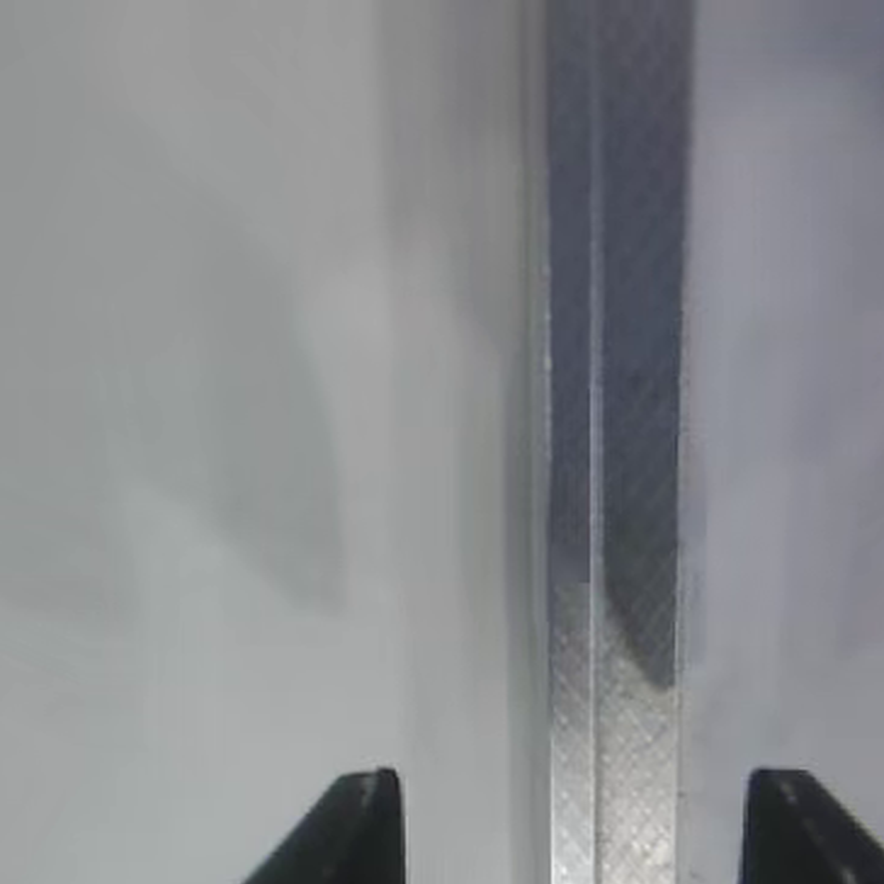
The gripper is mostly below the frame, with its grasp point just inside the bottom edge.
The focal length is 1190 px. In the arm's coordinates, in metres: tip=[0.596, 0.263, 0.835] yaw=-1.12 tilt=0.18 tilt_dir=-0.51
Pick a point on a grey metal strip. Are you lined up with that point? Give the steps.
Grey metal strip: pixel (618, 54)
Where the gripper would land: (538, 736)
Gap right in the picture ~ 0.009 m
Gap up in the picture ~ 0.080 m
Picture right, in the arm's axes = (cos(yaw), sin(yaw)) = (cos(-1.12), sin(-1.12)) = (0.436, -0.900)
Picture up, in the arm's axes = (-sin(yaw), cos(yaw)) = (0.900, 0.436)
Move = gap right * picture right + gap up * picture up = 0.009 * (0.436, -0.900) + 0.080 * (0.900, 0.436) = (0.076, 0.027) m
New position = tip + move = (0.596, 0.263) + (0.076, 0.027) = (0.672, 0.290) m
Distance to move = sqrt(0.076**2 + 0.027**2) = 0.081 m
Lined up (within 0.02 m)? 0.081 >= 0.02, so no
